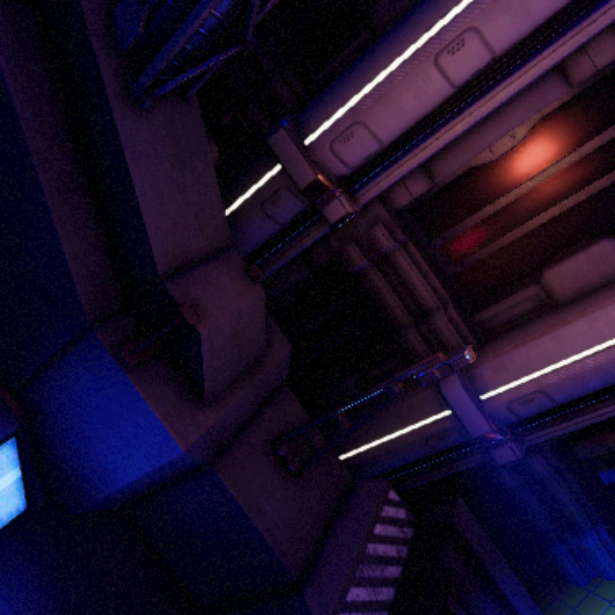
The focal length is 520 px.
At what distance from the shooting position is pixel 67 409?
6.64 meters

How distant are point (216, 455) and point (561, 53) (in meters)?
6.60

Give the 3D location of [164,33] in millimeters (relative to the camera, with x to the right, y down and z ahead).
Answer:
(-1540, -2954, 5652)

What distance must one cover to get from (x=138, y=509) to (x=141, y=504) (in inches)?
5.3

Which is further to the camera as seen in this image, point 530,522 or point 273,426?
point 530,522

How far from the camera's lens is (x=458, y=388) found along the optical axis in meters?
8.00

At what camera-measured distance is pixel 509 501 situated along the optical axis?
979 cm

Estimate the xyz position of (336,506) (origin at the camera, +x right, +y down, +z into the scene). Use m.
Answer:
(0.43, 2.97, 7.85)

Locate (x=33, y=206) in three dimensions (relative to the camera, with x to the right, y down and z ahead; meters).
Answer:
(-2.92, -1.07, 5.62)

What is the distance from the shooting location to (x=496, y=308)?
847 centimetres

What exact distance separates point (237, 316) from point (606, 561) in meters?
7.60

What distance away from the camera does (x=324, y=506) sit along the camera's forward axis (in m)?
7.66

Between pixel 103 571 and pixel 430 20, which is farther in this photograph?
pixel 103 571

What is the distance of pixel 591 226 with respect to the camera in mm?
7721

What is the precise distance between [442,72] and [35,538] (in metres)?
8.46

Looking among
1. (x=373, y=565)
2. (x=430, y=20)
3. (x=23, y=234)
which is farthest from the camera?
(x=373, y=565)

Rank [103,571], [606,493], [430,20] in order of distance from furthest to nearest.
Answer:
[606,493]
[103,571]
[430,20]

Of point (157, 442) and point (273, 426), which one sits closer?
point (157, 442)

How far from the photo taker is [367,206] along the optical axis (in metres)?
8.45

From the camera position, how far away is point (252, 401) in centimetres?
743

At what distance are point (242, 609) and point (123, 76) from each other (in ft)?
22.7

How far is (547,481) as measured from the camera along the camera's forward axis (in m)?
9.00

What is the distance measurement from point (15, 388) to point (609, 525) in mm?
9783
